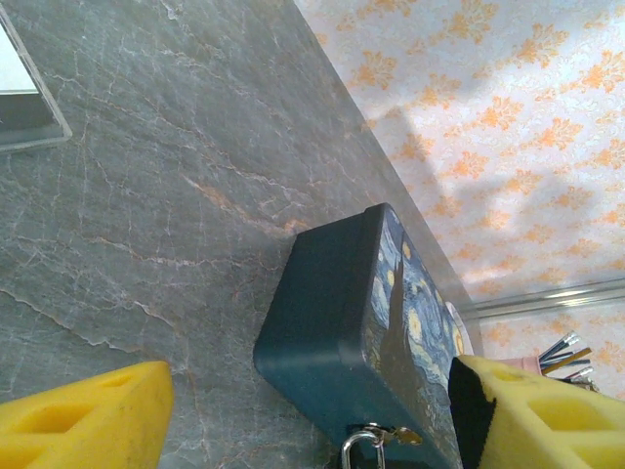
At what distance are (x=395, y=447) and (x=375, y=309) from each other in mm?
101

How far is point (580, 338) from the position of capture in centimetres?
76.3

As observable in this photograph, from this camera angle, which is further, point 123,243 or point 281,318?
point 281,318

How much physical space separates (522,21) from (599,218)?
39.6cm

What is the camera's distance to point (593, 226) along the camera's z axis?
2.200 ft

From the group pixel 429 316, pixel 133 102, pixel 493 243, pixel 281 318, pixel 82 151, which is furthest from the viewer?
pixel 493 243

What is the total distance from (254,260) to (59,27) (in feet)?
0.518

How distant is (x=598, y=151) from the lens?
0.561 metres

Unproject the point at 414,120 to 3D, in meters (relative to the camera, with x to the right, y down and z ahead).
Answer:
(0.156, -0.167, 0.559)

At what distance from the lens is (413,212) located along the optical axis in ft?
2.020

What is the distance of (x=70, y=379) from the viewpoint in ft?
0.469

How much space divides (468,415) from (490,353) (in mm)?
877

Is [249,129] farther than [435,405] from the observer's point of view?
Yes

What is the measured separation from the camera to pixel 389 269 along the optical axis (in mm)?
240

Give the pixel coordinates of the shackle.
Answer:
[360,448]

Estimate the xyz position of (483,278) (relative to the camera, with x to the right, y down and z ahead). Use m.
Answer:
(0.380, 0.094, 0.826)

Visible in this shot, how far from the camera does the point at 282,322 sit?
0.230m

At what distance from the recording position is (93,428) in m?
0.063
